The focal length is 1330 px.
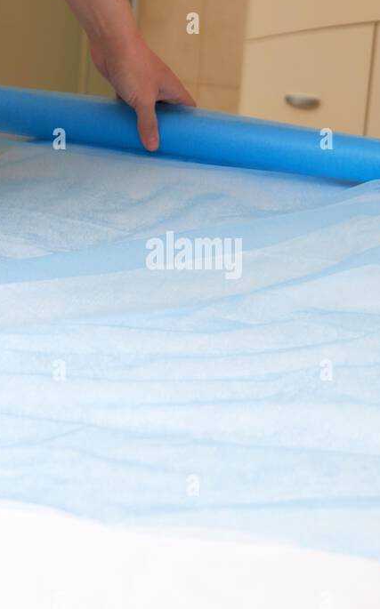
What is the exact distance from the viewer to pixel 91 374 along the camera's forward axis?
962mm

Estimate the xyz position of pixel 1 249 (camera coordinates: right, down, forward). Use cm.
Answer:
(-17, -5, 121)

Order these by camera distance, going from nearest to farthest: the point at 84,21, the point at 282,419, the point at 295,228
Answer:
the point at 282,419
the point at 295,228
the point at 84,21

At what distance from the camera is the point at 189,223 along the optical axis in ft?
4.26

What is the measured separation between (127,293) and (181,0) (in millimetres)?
2208

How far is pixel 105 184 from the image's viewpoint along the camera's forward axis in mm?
1396

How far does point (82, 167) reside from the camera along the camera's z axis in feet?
4.74

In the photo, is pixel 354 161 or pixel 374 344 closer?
pixel 374 344

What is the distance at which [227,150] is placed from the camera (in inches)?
59.3

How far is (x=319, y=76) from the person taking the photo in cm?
272

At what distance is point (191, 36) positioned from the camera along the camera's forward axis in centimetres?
322

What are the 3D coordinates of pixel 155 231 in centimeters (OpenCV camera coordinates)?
(-3, -7, 128)

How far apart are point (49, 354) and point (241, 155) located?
578mm

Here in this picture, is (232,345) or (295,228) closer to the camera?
(232,345)

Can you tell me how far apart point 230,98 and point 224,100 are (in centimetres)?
1

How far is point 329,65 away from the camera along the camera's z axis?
8.88 feet

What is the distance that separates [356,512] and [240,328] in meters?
0.30

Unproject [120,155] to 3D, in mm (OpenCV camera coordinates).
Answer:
(-79, -171, 1522)

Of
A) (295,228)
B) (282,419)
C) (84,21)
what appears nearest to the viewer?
(282,419)

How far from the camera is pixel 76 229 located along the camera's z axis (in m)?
1.28

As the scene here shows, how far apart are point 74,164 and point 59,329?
1.51 ft

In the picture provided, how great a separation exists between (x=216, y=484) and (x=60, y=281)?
14.3 inches
